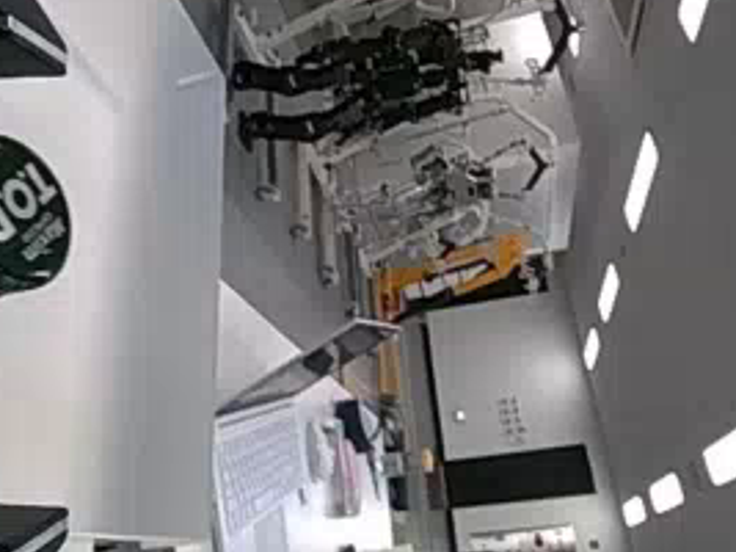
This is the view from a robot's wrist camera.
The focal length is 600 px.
State how much farther from the camera point 453,445 is than point 701,293. [centimeters]

363

Range to point 707,133, in centimeters?

396

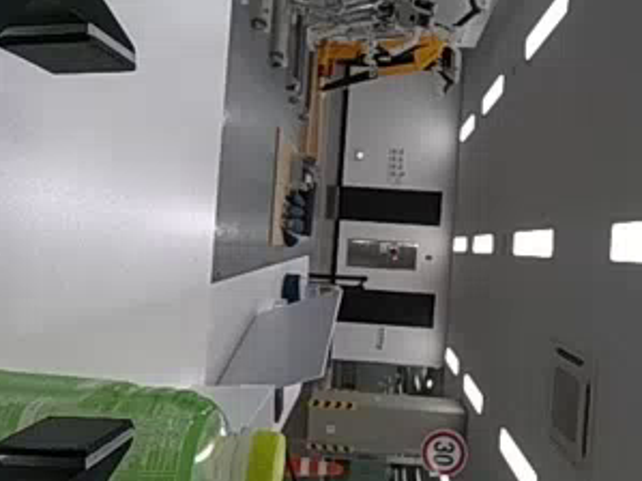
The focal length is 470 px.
State how much farther from the camera point 406,112 is than point 606,389. [centimeters]

661

Range to point 1,321, in centimeters?

26

